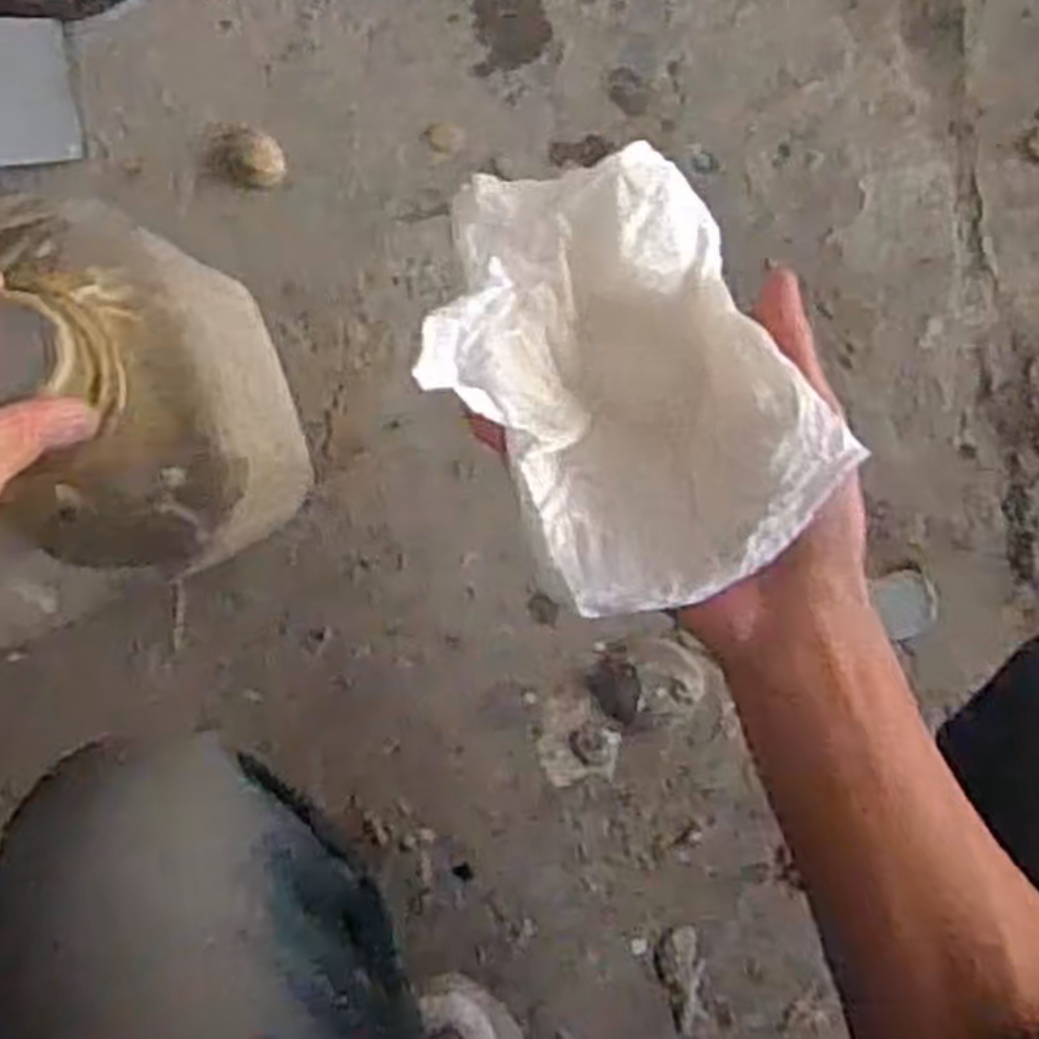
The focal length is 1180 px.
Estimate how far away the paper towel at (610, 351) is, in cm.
42.5
